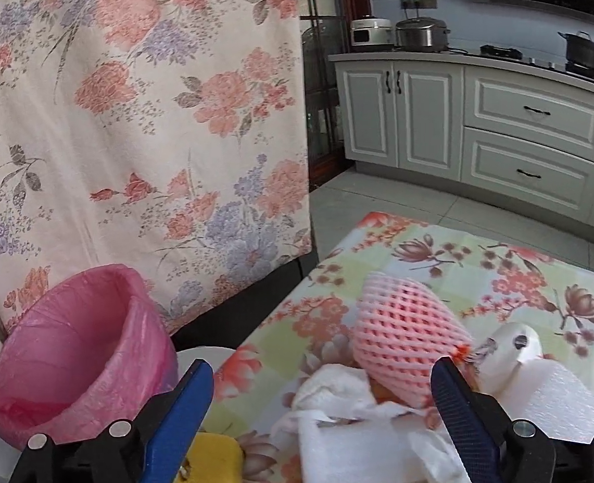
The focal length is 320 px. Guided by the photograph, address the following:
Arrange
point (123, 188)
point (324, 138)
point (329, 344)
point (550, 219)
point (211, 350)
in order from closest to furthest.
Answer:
point (329, 344) < point (123, 188) < point (211, 350) < point (550, 219) < point (324, 138)

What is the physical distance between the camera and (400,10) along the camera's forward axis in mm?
1650

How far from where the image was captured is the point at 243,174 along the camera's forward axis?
0.561 metres

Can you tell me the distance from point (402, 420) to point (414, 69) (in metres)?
1.641

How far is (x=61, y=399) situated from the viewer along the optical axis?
1.058 feet

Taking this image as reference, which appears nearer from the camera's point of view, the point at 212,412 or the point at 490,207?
the point at 212,412

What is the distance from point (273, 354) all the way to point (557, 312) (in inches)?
11.93

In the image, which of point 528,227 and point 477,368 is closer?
point 477,368

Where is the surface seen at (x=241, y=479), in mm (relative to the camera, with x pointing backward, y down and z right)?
(-188, 174, -45)

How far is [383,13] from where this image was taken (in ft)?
5.727

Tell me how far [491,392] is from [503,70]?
1481 millimetres

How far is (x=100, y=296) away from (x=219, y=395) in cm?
22.5

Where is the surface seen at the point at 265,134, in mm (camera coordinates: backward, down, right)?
(-569, -197, -59)

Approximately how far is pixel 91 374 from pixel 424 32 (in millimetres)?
1870

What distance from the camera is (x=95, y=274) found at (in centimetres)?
34.7

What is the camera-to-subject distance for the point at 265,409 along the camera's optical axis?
24.5cm

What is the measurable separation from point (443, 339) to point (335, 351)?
111 millimetres

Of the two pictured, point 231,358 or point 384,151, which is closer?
point 231,358

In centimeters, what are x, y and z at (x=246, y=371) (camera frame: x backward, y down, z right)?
(-28.1, 12.0, -4.9)

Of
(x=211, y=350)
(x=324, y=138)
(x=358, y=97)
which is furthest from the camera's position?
(x=324, y=138)

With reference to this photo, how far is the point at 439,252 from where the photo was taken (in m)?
0.363

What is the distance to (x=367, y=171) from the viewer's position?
1984mm

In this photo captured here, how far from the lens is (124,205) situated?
415 mm
